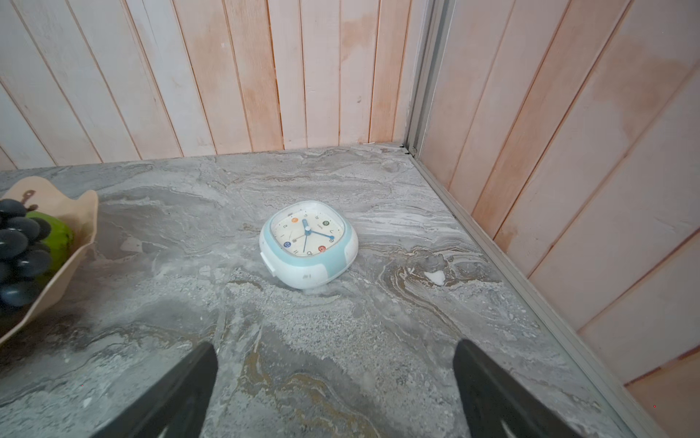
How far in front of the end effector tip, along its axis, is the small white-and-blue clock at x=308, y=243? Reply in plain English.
Along the gripper's pointing direction, the small white-and-blue clock at x=308, y=243 lies ahead of the fingertips by 6.0 in.
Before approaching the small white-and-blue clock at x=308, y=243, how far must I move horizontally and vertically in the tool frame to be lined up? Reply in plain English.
Aligning the claw with the small white-and-blue clock at x=308, y=243 in the gripper's own frame takes 1.2 in to the left and 1.9 in down.
